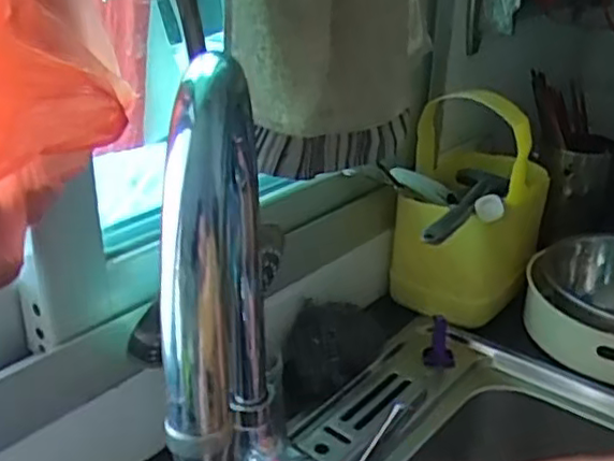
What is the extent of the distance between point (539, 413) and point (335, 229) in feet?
0.900

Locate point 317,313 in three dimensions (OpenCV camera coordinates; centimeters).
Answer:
(1.0, 8.2, 69.3)

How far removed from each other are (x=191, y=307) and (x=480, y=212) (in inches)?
17.59

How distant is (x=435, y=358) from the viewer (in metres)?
0.728

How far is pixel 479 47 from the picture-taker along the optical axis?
78.1 centimetres

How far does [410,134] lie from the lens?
2.408 feet

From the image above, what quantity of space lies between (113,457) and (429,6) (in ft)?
1.608

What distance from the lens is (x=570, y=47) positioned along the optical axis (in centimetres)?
95.3

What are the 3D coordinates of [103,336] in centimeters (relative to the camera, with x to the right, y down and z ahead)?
(-14.9, 7.8, 52.1)

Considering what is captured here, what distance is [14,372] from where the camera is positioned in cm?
48.4

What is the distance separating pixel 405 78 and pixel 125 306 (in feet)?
1.097

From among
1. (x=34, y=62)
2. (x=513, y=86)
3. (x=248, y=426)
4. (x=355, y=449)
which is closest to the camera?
(x=34, y=62)

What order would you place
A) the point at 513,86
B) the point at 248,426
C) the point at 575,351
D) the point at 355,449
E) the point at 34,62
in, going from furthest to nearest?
the point at 513,86 > the point at 575,351 > the point at 355,449 > the point at 248,426 > the point at 34,62

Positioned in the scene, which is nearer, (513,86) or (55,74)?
(55,74)

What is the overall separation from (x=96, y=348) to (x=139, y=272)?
0.065 m

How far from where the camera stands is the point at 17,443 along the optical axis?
49.3cm

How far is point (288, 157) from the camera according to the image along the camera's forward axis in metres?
0.547

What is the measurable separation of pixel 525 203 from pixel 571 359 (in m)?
0.178

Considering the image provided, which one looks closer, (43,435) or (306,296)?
(43,435)

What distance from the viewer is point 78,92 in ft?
1.148

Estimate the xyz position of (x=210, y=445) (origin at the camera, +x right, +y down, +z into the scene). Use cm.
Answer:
(-3.5, 7.8, 25.8)

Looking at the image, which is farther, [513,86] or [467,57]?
[513,86]

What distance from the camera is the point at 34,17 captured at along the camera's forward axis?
40.5 centimetres
